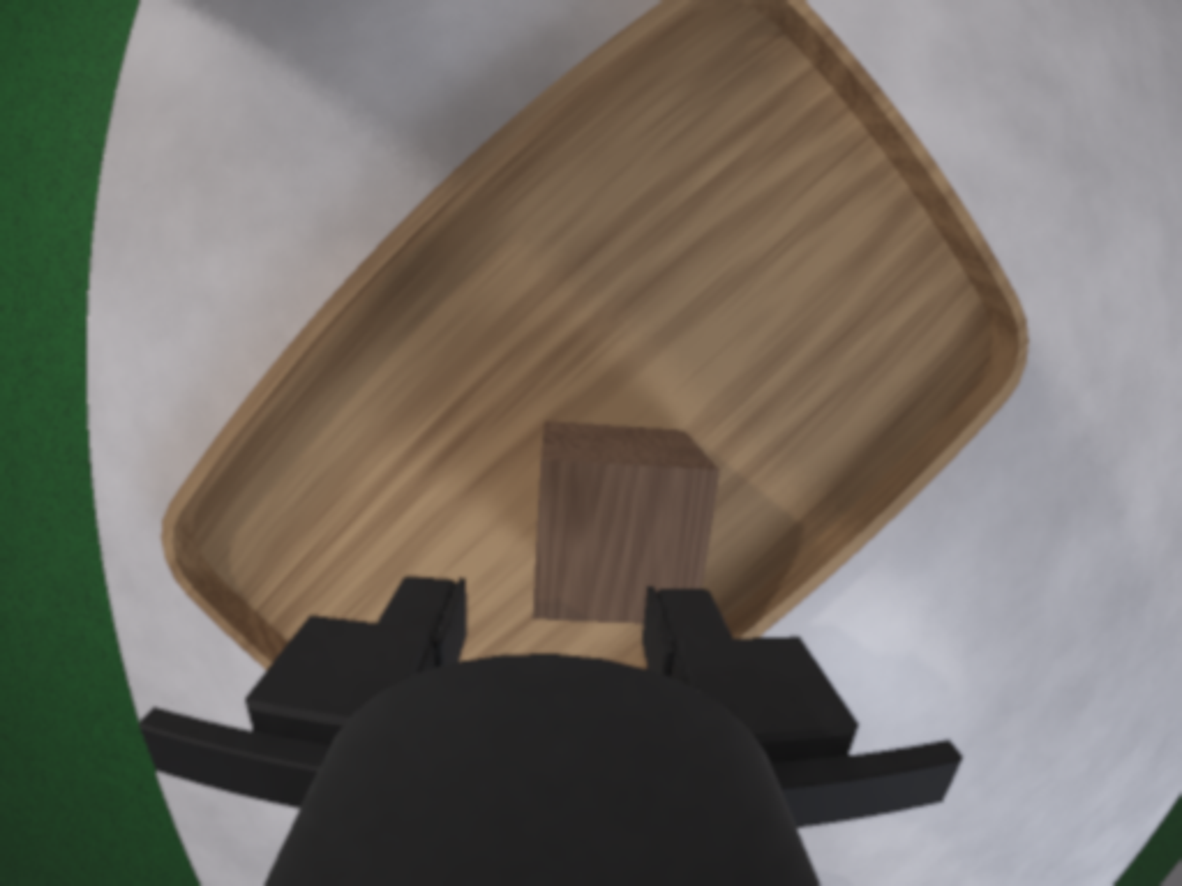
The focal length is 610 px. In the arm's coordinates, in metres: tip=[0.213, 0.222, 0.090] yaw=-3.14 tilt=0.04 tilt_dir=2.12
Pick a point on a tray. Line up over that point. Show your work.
Tray: pixel (622, 296)
Going straight down, the gripper lands at: (555, 569)
Offset right in the image ≈ 0.017 m
Offset up in the image ≈ 0.070 m
Image right, in the arm's axes = (cos(yaw), sin(yaw)) = (cos(-3.14), sin(-3.14)) = (-1.000, -0.002)
Image up, in the arm's axes = (-sin(yaw), cos(yaw)) = (0.002, -1.000)
Move = offset right * image right + offset up * image up = 0.017 * (-1.000, -0.002) + 0.070 * (0.002, -1.000) = (-0.017, -0.070) m
New position = tip + move = (0.213, 0.222) + (-0.017, -0.070) = (0.196, 0.152) m
Length of the move = sqrt((-0.017)^2 + (-0.070)^2) = 0.072 m
Already lined up (within 0.02 m)? 0.072 >= 0.02, so no
